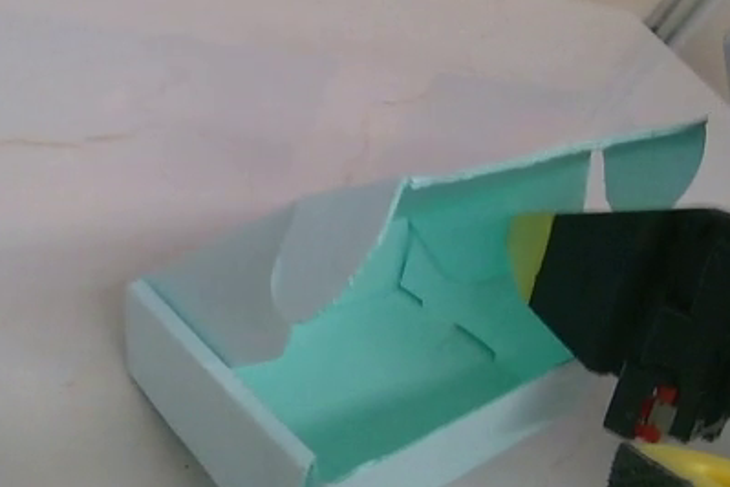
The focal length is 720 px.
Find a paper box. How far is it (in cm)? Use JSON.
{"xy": [343, 354], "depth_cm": 31.0}
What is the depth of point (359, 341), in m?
0.317
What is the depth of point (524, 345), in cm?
30.8
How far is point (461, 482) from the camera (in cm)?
29.1
